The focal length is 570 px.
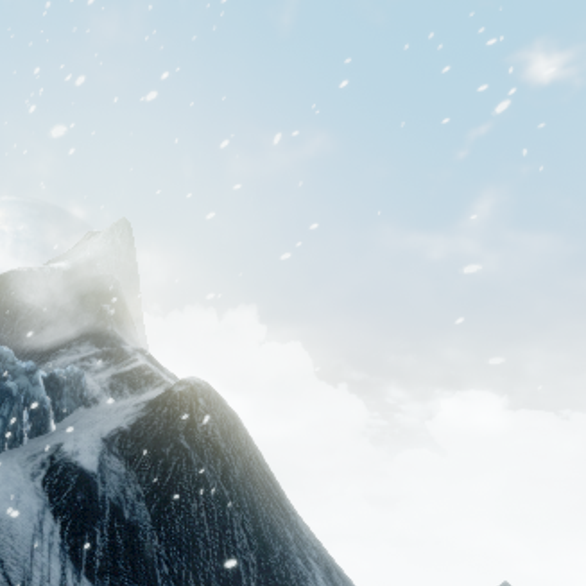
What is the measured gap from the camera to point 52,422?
21.3m

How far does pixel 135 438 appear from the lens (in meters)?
20.7

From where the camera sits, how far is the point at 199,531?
701 inches

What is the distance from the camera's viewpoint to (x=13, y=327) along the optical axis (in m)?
37.4

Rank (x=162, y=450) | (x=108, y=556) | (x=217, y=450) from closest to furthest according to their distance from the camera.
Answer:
(x=108, y=556) → (x=162, y=450) → (x=217, y=450)

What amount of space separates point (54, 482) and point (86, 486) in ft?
3.32

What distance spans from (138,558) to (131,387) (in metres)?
12.8

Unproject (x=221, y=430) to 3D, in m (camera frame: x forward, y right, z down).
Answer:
(22.67, -3.00, 5.75)

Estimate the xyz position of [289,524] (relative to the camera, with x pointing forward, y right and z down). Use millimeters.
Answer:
(21729, -249, 9062)

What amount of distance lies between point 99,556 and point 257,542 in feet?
18.3

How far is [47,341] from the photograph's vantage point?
36.3 meters

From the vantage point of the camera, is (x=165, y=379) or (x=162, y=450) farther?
(x=165, y=379)

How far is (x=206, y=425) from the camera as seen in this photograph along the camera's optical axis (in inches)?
876

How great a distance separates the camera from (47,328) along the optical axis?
3798 centimetres

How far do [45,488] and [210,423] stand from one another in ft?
23.6

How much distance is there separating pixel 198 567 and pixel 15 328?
88.1ft

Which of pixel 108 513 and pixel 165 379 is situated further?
pixel 165 379

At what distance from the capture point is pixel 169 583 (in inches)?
617

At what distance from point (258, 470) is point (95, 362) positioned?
39.6 feet

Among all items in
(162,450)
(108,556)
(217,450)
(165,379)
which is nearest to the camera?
(108,556)

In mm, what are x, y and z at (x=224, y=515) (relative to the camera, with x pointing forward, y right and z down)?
(18840, -2384, 7655)

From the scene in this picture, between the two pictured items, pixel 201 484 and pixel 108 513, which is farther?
pixel 201 484

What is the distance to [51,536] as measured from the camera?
14902mm
